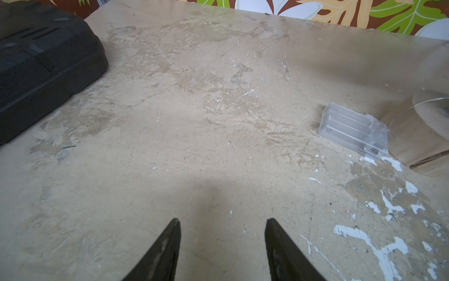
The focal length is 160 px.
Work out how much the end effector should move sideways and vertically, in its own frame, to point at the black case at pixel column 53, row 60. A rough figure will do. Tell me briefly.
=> Move the gripper 20 cm left and 8 cm up.
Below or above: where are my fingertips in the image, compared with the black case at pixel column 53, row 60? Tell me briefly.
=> In the image, the fingertips are below the black case at pixel column 53, row 60.
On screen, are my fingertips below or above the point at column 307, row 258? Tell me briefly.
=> The fingertips appear above the point at column 307, row 258 in the camera image.
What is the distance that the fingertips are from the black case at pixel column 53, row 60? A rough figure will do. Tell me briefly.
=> The gap is 26 cm.
